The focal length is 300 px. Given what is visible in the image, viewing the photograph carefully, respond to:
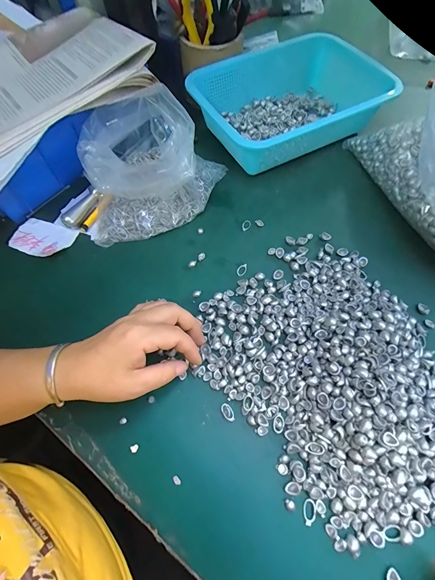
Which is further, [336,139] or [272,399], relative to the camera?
[336,139]

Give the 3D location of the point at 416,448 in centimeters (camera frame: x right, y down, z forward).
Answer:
(17.2, 13.7, 25.9)

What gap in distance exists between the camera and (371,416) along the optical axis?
265mm

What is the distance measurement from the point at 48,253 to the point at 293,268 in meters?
0.309

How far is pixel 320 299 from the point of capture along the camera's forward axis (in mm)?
337

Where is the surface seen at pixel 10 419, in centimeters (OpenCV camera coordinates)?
(-18.9, 11.9, 27.4)

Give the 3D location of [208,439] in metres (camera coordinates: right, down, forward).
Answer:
(-0.009, 0.139, 0.278)

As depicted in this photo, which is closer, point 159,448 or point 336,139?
point 159,448

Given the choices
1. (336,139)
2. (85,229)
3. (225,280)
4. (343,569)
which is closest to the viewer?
(343,569)

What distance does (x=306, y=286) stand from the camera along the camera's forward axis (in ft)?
1.135

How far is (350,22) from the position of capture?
633 millimetres

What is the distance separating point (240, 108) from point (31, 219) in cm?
35.8

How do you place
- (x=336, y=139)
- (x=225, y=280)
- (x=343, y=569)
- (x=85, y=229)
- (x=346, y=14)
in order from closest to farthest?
(x=343, y=569), (x=225, y=280), (x=85, y=229), (x=336, y=139), (x=346, y=14)

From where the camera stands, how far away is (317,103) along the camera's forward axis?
49.6cm

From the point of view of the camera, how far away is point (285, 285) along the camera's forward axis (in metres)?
0.347

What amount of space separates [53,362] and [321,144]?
0.447 metres

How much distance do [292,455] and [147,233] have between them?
294 millimetres

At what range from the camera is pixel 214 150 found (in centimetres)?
46.7

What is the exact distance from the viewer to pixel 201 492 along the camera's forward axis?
0.259m

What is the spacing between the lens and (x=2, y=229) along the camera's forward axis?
1.321ft

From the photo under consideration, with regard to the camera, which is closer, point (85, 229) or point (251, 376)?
point (251, 376)

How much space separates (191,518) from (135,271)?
30.1 cm

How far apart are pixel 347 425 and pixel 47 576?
24.6cm
